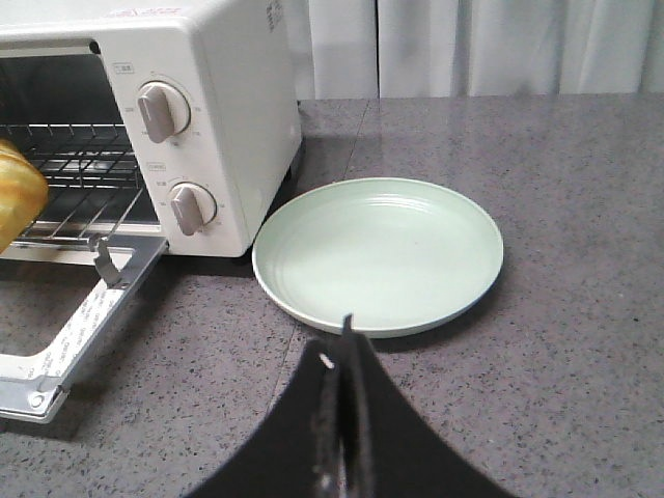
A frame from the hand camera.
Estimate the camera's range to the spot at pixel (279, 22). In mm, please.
460 mm.
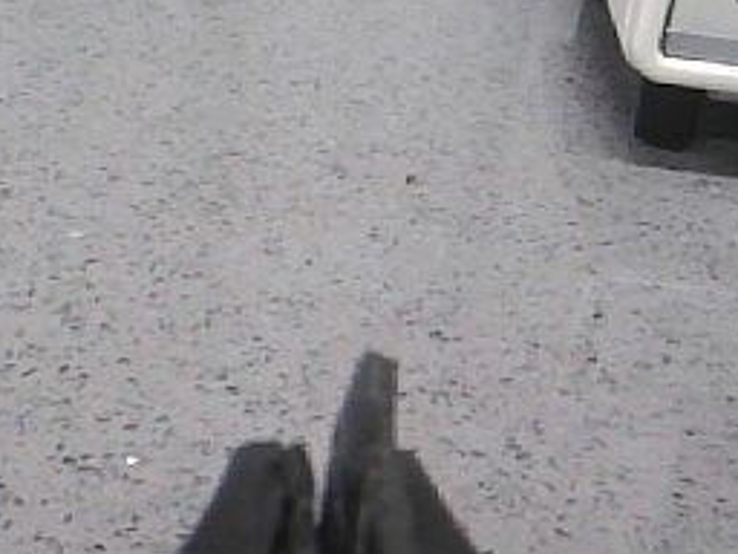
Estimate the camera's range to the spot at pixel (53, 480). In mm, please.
240 mm.
